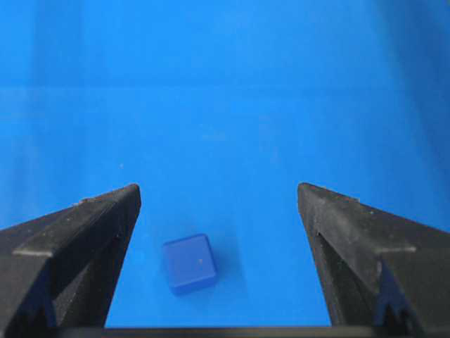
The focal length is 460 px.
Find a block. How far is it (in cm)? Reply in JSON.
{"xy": [188, 264], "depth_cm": 37.7}
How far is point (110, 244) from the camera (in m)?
0.13
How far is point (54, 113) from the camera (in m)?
0.48
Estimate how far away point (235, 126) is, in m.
0.49
